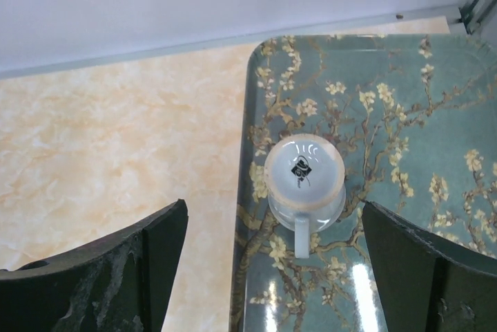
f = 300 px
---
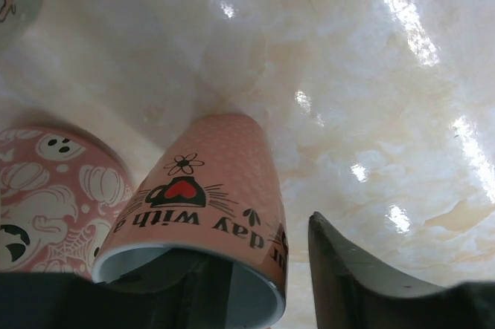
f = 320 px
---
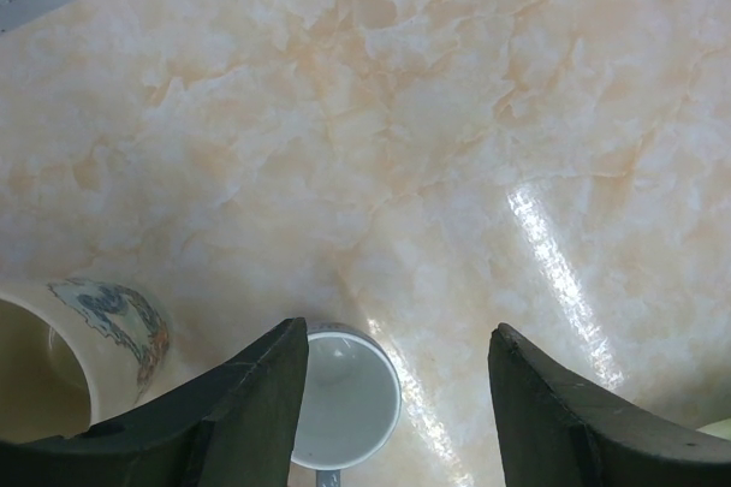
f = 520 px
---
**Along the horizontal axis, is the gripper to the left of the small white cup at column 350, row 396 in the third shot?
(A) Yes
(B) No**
(B)

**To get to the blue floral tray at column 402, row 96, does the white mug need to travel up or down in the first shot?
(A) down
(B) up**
(B)

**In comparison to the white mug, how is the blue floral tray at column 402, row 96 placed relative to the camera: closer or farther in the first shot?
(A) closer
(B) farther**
(B)

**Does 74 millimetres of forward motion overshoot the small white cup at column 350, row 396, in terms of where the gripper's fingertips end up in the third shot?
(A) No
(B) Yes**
(B)

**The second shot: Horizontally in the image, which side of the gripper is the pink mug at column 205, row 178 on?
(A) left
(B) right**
(A)

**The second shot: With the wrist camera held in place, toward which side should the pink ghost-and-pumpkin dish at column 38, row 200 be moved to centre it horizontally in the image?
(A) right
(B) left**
(A)

